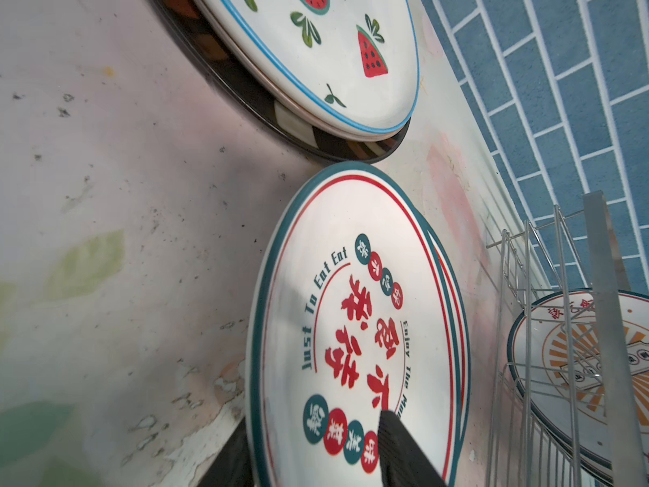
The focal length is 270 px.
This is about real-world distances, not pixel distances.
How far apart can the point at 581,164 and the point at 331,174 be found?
500 mm

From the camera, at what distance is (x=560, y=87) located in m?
0.393

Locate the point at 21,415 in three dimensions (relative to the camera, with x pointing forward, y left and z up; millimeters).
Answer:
(80, 96, -51)

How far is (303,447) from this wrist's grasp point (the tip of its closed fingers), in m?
0.019

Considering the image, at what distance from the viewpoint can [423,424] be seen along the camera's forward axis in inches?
6.89

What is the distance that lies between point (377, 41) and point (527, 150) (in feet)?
1.209

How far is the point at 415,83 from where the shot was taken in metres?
0.226

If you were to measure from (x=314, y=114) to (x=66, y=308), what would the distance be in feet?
0.427

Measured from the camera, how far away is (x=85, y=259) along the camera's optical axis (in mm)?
100

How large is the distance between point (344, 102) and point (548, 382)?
332 mm

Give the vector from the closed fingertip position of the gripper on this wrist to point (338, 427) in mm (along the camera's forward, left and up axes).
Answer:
(34, -10, -23)

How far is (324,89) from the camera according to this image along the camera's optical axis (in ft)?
0.534

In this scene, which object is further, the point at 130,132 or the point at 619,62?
the point at 619,62

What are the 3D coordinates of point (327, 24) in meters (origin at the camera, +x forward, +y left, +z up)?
(0.180, -0.002, 0.126)

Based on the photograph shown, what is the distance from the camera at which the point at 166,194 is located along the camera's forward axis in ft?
0.403

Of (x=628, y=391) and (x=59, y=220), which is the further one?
(x=628, y=391)

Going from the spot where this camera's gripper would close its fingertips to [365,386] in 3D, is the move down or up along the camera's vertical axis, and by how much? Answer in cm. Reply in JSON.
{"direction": "down", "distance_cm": 1.9}

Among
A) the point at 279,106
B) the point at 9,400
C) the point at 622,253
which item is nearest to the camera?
the point at 9,400

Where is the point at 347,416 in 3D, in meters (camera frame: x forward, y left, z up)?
(0.131, -0.011, -0.082)

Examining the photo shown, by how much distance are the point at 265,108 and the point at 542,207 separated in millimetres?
557

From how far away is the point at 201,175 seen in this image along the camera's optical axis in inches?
5.33

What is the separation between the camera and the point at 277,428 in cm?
8.8

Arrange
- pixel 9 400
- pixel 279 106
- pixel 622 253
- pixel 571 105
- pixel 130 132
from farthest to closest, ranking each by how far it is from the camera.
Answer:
pixel 622 253 → pixel 571 105 → pixel 279 106 → pixel 130 132 → pixel 9 400

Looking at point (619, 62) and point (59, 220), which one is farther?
point (619, 62)

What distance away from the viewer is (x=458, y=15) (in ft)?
1.289

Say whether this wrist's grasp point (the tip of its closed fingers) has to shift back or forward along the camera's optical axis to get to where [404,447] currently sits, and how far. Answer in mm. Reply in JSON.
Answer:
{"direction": "back", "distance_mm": 19}

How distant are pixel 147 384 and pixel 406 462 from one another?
0.322ft
